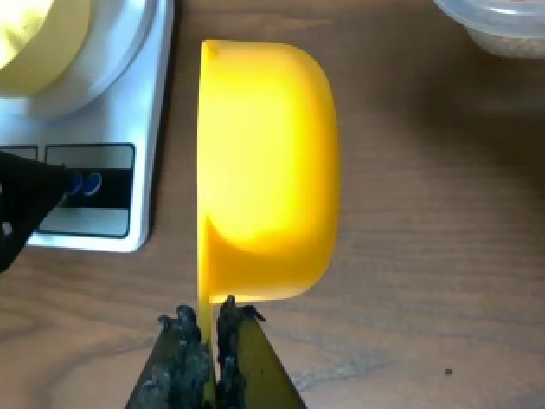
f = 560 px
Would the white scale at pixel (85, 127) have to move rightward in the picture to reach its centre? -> yes
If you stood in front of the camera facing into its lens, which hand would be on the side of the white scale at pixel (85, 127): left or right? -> right
